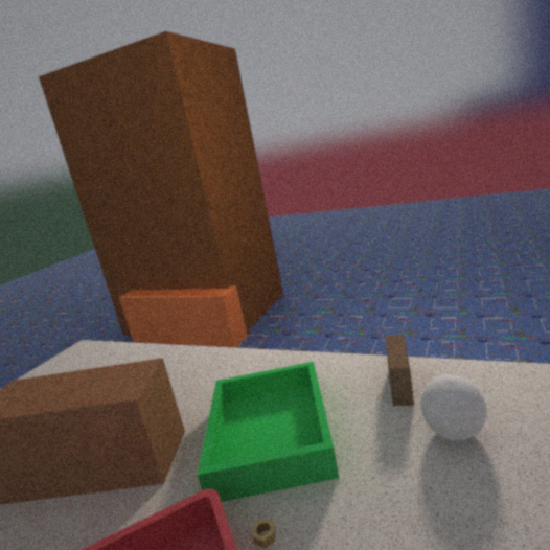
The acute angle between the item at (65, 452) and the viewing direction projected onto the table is 83°.
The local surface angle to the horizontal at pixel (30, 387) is 0°.
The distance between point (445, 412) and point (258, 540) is 18 centimetres.
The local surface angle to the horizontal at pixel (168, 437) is 90°.
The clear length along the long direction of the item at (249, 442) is 13 centimetres.
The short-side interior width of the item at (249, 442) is 10 centimetres.
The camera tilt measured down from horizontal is 18°.
